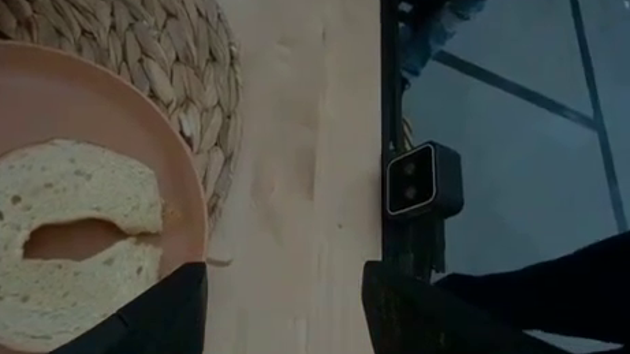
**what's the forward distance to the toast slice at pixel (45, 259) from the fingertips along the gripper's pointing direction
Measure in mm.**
Estimated 85 mm.

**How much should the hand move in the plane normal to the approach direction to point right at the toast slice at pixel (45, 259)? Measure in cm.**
Move the gripper 10.5 cm left and 3.6 cm down.

